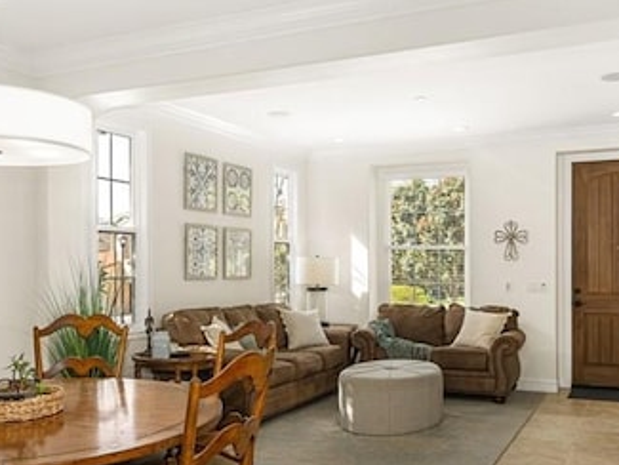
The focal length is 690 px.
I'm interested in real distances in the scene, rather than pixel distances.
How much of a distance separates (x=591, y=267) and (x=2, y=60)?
5.64m

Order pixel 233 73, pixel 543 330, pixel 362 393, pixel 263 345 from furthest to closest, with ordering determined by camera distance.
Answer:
pixel 543 330 > pixel 362 393 > pixel 233 73 > pixel 263 345

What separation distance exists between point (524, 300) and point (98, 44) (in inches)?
193

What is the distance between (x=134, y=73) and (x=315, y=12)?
127 centimetres

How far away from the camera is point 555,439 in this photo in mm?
4940

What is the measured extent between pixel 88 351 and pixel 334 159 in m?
4.56

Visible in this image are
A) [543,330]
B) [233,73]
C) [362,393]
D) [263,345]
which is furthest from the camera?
[543,330]

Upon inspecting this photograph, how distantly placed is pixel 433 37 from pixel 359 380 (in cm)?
263

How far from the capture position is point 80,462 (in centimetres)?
182

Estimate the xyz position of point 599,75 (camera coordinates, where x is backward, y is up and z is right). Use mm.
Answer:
(-4993, 1120, 2075)

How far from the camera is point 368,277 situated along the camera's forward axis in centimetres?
786

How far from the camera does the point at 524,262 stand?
281 inches

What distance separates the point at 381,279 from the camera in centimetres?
785

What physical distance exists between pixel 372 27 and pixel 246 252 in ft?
12.3

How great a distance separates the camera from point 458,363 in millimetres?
6398

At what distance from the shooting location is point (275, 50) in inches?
152

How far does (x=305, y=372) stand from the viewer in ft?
19.6

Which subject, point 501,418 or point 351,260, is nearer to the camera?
point 501,418

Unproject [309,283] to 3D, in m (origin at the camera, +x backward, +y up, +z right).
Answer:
(-7.50, -0.56, 0.00)

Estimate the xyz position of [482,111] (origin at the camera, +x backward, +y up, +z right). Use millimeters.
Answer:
(-6131, 1059, 1529)

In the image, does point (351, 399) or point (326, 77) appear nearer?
point (326, 77)

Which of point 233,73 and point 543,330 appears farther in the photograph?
point 543,330

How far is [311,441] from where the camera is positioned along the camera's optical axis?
489cm
